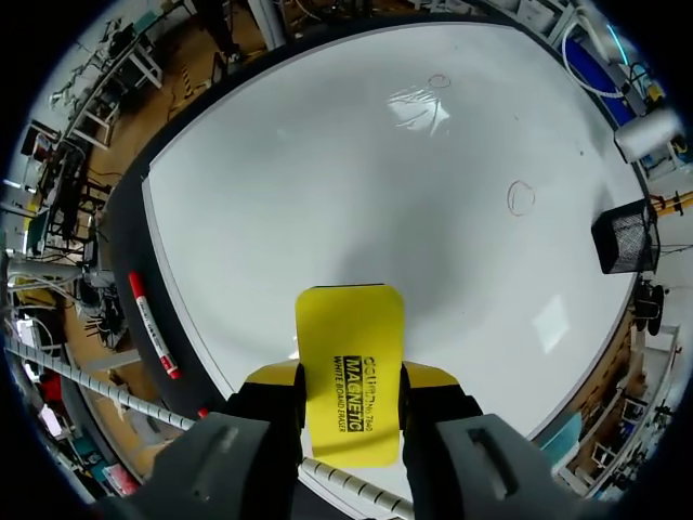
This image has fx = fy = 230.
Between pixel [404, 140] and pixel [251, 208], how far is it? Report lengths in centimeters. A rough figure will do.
about 15 centimeters
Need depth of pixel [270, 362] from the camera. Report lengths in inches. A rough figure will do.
about 7 inches
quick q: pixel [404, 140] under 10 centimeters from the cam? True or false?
false
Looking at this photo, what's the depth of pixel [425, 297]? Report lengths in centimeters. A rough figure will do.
about 18 centimeters
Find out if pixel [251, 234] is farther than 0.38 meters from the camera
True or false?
false
